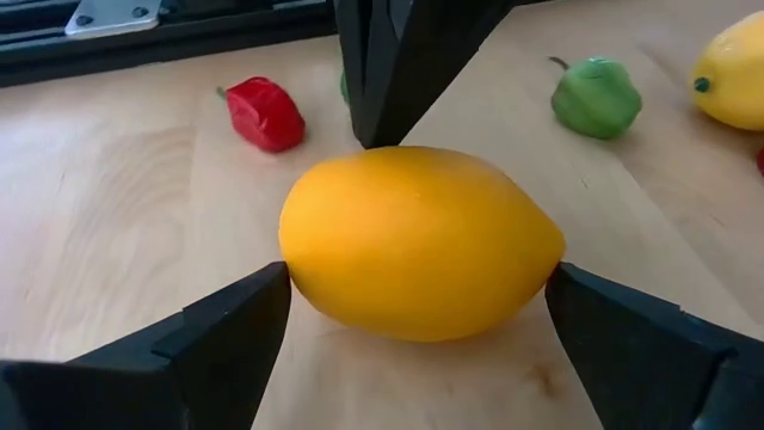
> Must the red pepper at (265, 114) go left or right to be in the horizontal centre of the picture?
Right.
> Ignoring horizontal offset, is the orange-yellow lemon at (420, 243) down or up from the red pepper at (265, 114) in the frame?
Down.
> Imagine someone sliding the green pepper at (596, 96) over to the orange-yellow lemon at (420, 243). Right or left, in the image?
Left.
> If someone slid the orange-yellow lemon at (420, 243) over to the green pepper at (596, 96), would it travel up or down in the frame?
Up.
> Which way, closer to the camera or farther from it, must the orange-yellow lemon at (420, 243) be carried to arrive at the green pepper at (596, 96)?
Farther.
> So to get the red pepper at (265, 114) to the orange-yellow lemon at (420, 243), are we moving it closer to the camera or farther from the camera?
Closer.
